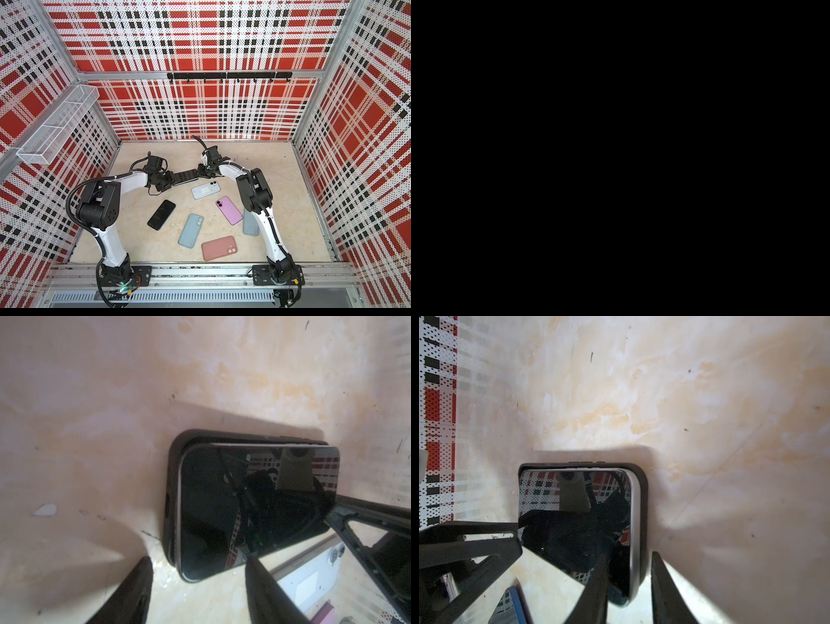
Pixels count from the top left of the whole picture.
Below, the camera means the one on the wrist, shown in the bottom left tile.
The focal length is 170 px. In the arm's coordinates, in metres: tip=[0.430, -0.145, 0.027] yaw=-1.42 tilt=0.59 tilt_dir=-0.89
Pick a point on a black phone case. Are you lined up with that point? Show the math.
Black phone case: at (171, 500)
Going straight down, the gripper lands at: (195, 566)
Error right in the picture ≈ -0.011 m
Error up in the picture ≈ 0.036 m
Picture right, in the arm's axes = (cos(yaw), sin(yaw)) = (cos(-1.42), sin(-1.42)) = (0.150, -0.989)
Picture up, in the arm's axes = (-sin(yaw), cos(yaw)) = (0.989, 0.150)
Move = error right × picture right + error up × picture up = -0.011 × (0.150, -0.989) + 0.036 × (0.989, 0.150) = (0.034, 0.016) m
Target = tip + move = (0.430, -0.145) + (0.034, 0.016) = (0.464, -0.129) m
Length of the move = √(0.034² + 0.016²) = 0.038 m
Lined up (within 0.02 m)? 0.038 ≥ 0.02, so no
